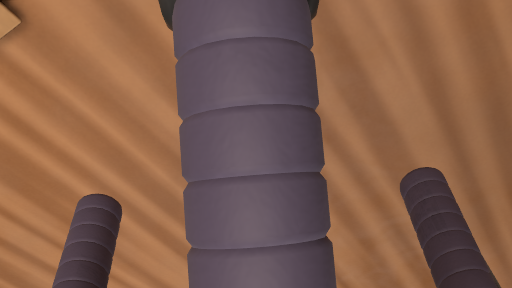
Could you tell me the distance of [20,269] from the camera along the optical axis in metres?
0.51

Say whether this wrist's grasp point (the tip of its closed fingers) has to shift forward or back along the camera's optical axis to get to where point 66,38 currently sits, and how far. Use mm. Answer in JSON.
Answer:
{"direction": "forward", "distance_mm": 193}

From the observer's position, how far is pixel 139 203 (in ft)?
1.46

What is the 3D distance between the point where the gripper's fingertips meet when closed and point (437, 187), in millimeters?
57

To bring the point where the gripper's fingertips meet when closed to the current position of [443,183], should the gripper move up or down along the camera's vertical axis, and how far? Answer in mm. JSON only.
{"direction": "down", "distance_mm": 18}

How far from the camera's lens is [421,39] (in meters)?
0.34

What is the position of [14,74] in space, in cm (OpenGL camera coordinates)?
(-17.1, 4.9, -34.3)

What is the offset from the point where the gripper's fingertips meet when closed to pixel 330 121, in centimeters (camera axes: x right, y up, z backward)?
(6.0, 1.2, -25.6)

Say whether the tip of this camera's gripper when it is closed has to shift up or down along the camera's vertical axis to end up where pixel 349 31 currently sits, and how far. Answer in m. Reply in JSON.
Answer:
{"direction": "up", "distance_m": 0.071}

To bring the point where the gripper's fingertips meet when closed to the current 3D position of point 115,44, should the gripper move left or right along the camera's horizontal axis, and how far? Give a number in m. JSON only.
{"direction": "left", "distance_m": 0.095}

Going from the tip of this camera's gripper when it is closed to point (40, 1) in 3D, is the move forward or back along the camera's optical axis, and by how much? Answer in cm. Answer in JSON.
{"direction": "forward", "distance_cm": 17.5}

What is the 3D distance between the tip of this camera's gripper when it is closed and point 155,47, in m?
0.22

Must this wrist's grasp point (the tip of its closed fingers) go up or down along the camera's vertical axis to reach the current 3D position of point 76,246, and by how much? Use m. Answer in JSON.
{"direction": "down", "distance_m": 0.035}

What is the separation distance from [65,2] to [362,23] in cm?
19.5

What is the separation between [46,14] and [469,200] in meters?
0.40

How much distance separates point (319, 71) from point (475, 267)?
24.8 cm

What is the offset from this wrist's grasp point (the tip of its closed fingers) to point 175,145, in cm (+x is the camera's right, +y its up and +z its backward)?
(-6.6, -0.8, -26.5)

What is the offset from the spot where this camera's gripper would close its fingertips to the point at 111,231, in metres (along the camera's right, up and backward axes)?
(-0.042, -0.032, -0.009)

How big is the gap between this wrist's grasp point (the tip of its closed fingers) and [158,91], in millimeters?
241

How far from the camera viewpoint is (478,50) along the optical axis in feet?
1.15
